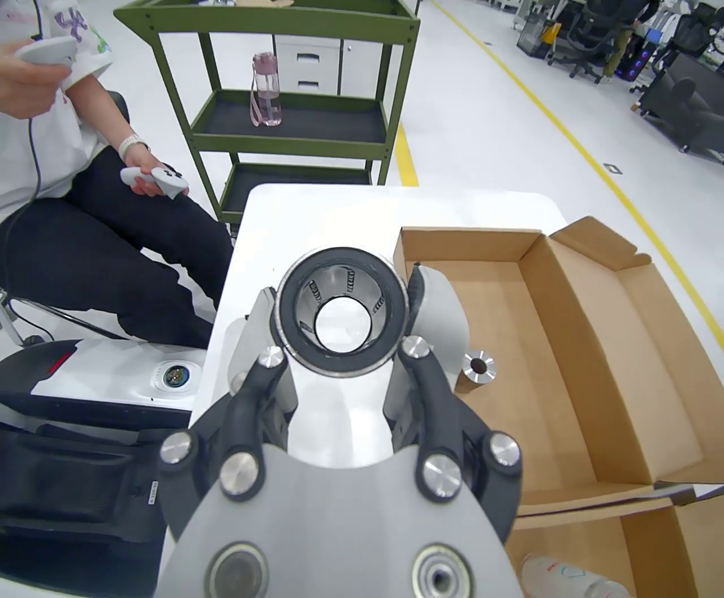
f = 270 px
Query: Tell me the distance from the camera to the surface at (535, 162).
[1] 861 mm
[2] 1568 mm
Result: [2] 1568 mm
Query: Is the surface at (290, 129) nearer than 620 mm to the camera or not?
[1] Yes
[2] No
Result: [2] No
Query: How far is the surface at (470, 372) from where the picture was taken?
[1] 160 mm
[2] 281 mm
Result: [2] 281 mm
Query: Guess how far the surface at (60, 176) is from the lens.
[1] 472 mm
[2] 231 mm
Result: [1] 472 mm
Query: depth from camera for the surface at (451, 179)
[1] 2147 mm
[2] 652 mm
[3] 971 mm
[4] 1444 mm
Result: [4] 1444 mm
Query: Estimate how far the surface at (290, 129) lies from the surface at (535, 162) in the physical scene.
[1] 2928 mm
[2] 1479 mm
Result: [2] 1479 mm
